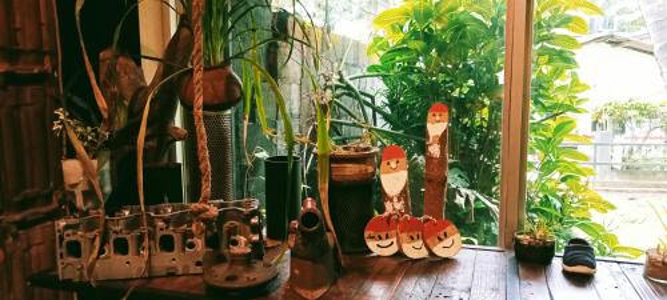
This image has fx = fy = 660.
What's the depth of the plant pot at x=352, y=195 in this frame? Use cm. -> 159.5 centimetres
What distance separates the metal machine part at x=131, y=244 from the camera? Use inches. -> 57.4 inches
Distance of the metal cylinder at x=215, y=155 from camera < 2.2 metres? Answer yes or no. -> yes
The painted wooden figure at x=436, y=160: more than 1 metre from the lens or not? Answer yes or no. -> yes
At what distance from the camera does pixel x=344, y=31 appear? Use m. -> 1.992 metres
